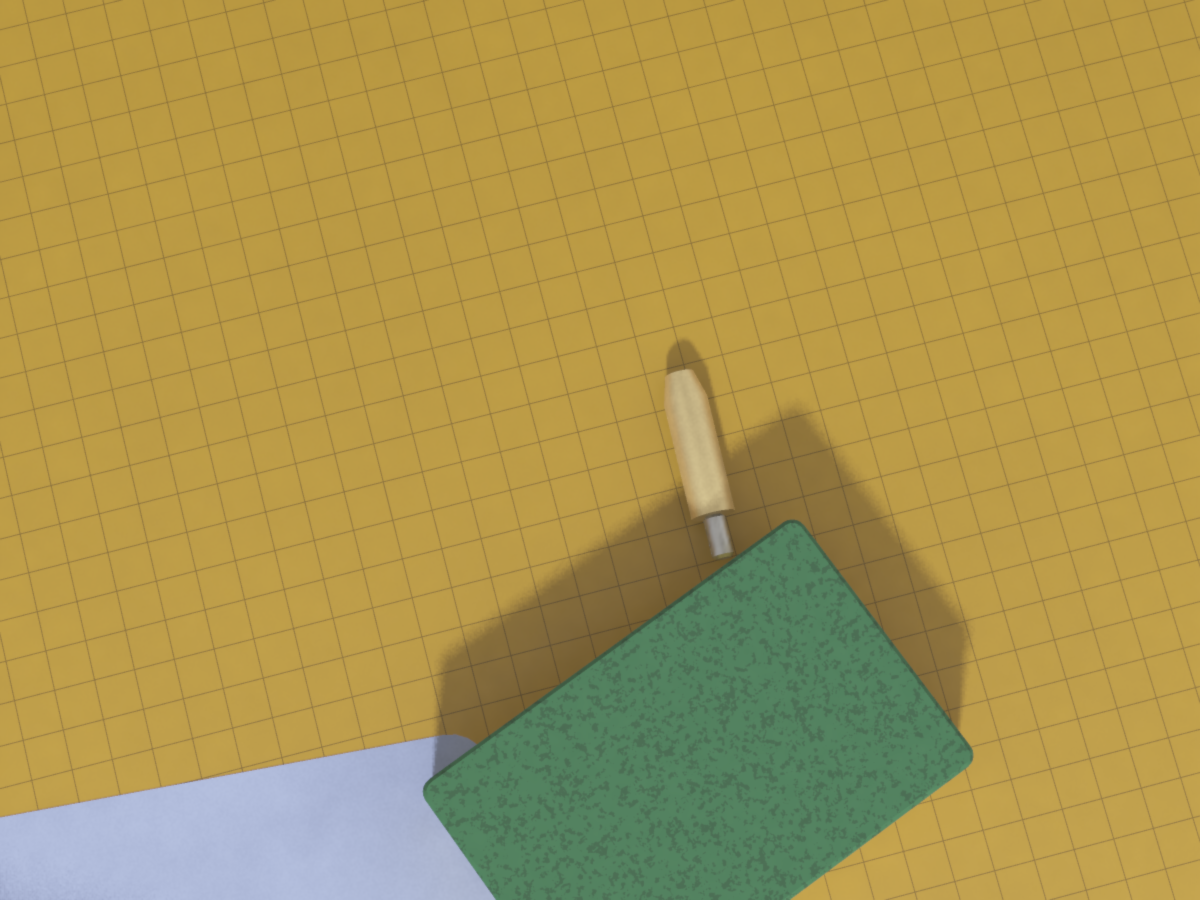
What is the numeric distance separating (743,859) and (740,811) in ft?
0.036

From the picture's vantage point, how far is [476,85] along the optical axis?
65.5 cm

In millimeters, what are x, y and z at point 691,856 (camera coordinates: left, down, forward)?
(-21, 94, 585)

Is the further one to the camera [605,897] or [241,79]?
[241,79]

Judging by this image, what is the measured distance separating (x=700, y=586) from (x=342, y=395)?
10.8cm

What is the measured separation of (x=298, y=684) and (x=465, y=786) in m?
0.060

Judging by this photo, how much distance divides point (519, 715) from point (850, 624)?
0.080m

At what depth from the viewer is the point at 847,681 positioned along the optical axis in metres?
0.593

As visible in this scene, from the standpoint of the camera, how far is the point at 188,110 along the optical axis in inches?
25.72

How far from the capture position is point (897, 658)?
0.594 meters

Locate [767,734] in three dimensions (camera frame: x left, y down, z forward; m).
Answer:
(-0.039, 0.066, 0.591)

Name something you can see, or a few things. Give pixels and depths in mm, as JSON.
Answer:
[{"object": "sponge", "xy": [708, 747], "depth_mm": 590}]

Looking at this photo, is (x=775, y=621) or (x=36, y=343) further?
(x=36, y=343)

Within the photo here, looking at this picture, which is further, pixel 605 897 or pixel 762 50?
pixel 762 50

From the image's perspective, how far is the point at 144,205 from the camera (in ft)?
2.127

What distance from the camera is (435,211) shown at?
0.648m

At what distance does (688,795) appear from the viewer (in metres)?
0.588

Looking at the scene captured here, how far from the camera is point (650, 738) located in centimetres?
59.1
